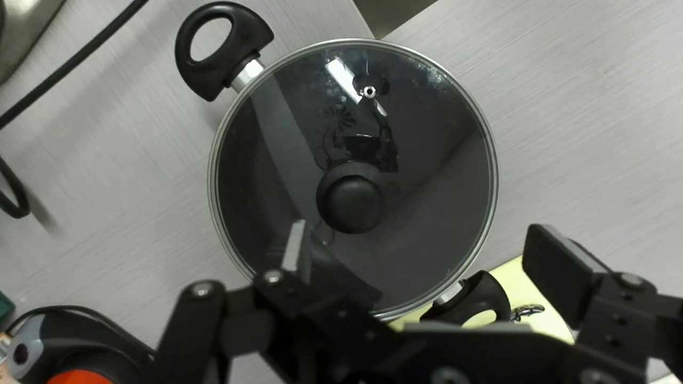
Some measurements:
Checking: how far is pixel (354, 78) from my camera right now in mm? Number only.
321
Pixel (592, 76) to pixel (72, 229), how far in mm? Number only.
632
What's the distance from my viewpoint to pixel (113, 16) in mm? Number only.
425
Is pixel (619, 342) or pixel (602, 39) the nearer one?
pixel (619, 342)
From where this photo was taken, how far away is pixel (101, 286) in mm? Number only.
503
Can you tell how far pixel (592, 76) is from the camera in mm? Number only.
425
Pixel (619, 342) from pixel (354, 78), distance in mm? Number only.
273
